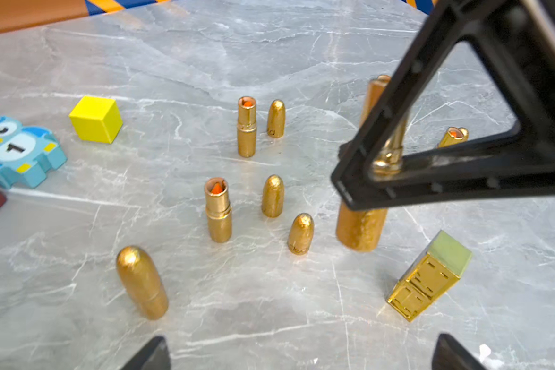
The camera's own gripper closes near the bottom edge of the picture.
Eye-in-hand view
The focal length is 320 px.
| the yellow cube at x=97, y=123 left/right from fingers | left 0.187 m |
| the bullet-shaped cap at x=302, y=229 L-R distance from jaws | left 0.001 m |
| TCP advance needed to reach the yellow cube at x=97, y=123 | 0.215 m |
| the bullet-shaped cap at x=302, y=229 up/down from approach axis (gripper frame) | down 0.059 m |
